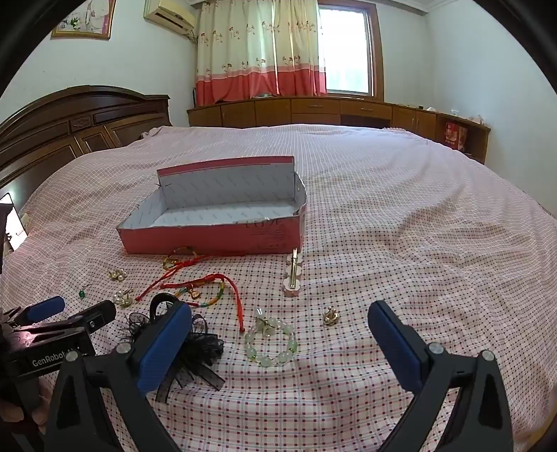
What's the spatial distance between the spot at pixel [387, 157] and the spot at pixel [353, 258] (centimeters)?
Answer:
~56.1 cm
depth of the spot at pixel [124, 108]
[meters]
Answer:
That's 1.088 m.
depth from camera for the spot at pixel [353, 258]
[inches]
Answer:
It's about 10.1 in away.
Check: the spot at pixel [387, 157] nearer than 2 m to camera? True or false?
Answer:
True
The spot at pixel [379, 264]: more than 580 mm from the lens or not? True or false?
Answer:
False
